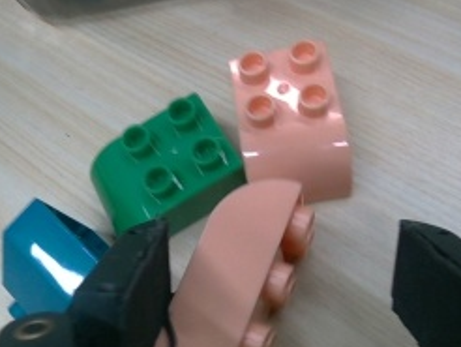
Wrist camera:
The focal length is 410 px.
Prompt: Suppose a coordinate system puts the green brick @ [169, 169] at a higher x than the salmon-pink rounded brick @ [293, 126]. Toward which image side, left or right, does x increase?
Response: left

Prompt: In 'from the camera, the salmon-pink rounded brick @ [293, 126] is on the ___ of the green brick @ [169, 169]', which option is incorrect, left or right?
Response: left

